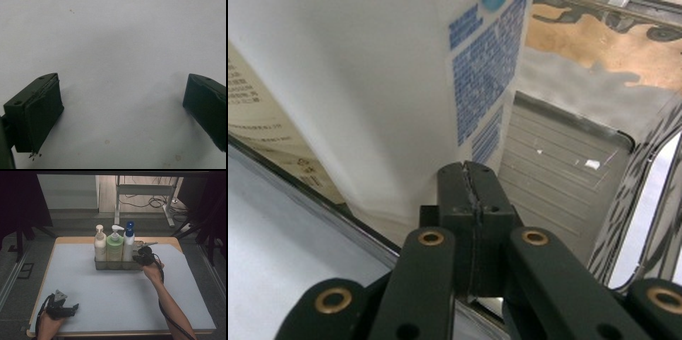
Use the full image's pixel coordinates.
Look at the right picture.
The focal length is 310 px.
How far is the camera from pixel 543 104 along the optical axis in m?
0.219

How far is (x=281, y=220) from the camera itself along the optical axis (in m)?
0.180

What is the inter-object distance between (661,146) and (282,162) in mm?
175

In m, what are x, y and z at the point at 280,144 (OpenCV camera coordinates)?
(-0.069, -0.010, 0.118)

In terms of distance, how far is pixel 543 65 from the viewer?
7.83 inches

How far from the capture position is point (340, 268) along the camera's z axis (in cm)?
16.6

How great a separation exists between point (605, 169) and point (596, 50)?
7.0 cm

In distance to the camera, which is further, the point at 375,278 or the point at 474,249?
the point at 375,278

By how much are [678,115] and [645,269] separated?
0.287 ft

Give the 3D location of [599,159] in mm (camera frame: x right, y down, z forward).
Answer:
(90, -7, 198)

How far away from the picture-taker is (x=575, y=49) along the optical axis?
0.179 metres

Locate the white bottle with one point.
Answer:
[348, 85]

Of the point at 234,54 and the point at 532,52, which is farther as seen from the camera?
the point at 532,52

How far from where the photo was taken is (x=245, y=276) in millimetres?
164

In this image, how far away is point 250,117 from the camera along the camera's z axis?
0.344ft

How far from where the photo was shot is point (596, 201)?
18.4 cm

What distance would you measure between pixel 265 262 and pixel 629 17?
231 millimetres

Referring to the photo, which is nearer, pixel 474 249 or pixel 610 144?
pixel 474 249
